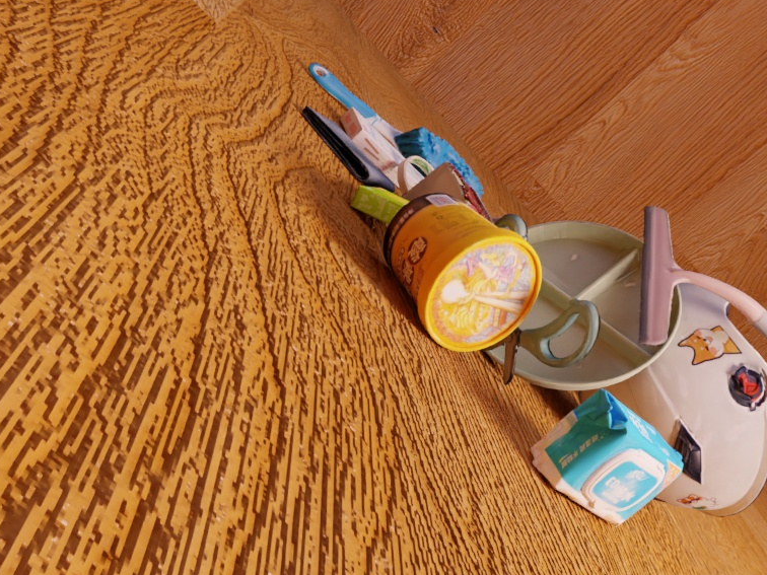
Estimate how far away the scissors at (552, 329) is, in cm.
88.2
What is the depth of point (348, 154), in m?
1.111
